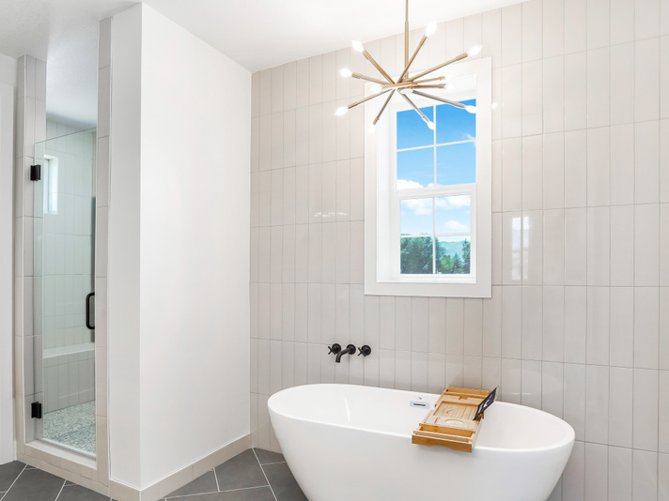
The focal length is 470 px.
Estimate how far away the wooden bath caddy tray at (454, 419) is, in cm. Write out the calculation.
Endpoints: (412, 441), (497, 388)
Actual size ≈ 41.8 cm
Size in pixels = √((497 − 412)² + (441 − 388)²) = 100 px
Depth = focal length × actual size / size in pixels = 470 × 41.8 / 100 = 196.5 cm
